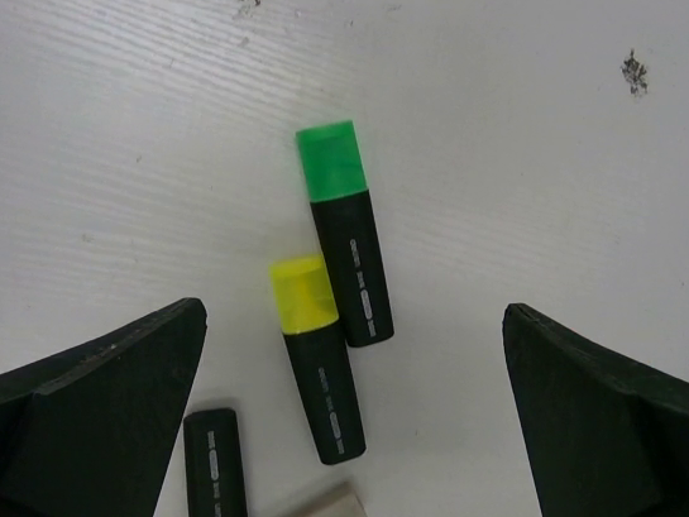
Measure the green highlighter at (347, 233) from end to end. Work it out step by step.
True size ≈ 10.2 cm
Edge pixels: (322, 126), (374, 343)
Size in the image = √((374 - 322)² + (343 - 126)²) = 223 px
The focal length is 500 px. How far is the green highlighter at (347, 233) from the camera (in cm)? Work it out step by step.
Depth = focal length · true size / size in the image = 500 · 10.2 / 223 = 22.9 cm
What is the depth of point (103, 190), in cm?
21.0
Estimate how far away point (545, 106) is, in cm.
24.9
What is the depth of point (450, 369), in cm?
25.9
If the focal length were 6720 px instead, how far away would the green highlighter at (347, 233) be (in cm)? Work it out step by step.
Depth = focal length · true size / size in the image = 6720 · 10.2 / 223 = 307.4 cm
